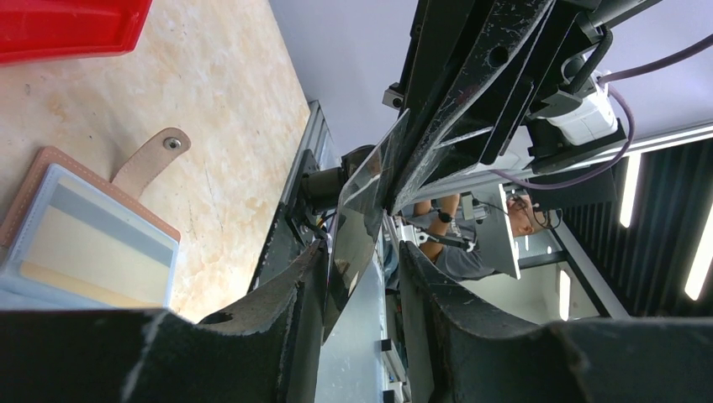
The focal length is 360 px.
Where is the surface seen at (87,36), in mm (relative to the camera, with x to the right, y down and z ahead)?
(-140, -84, 182)

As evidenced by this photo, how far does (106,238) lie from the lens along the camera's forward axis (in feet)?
0.648

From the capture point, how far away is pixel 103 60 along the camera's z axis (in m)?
0.236

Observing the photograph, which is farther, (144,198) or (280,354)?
(144,198)

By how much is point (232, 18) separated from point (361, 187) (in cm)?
42.9

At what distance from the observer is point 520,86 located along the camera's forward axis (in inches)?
7.06

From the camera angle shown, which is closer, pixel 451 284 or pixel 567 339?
pixel 567 339

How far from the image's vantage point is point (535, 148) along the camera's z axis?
0.511m

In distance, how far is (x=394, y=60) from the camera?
2.476 ft

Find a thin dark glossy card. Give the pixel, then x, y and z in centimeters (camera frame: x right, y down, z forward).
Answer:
[361, 218], at (-0.1, 0.6, 13.4)

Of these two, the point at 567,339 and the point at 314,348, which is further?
the point at 314,348

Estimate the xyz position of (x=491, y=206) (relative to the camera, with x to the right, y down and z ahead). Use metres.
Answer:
(0.405, 0.014, 1.139)

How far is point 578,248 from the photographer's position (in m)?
4.594

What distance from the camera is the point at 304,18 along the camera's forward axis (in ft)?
2.320

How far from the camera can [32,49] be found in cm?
15.5

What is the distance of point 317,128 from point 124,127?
0.518 metres

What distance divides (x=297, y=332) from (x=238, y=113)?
38.2 cm

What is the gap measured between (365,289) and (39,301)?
71.2cm
